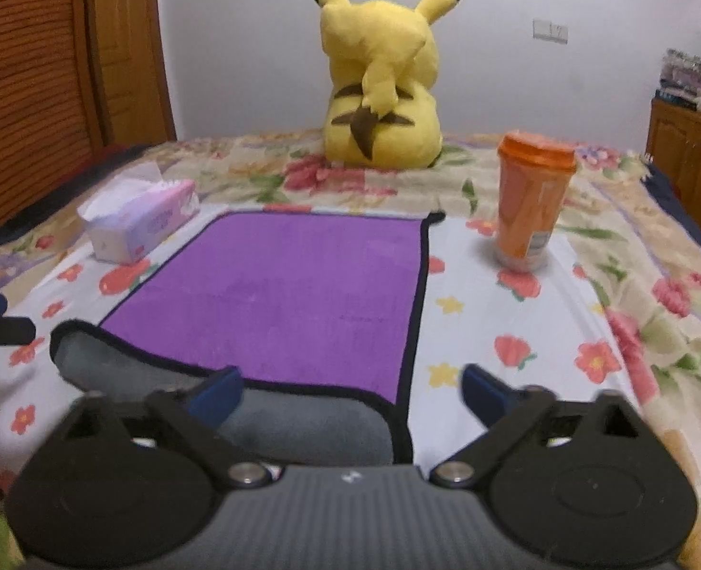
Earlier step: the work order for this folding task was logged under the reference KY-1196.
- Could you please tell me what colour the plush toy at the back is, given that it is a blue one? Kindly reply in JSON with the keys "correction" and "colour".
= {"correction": "The plush toy is not blue.", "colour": "yellow"}
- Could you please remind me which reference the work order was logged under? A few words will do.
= Reference KY-1196
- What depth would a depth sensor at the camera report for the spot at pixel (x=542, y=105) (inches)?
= 50.3
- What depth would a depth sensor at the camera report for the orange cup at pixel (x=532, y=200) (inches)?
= 11.3
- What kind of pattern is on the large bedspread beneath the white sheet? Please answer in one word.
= Floral
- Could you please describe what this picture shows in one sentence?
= A black and grey robot gripper is in front of a partly folded purple cloth with black edging, on a surface covered with patterned fabric, with a tissue box, an orange lidded cup and a yellow plush toy nearby.
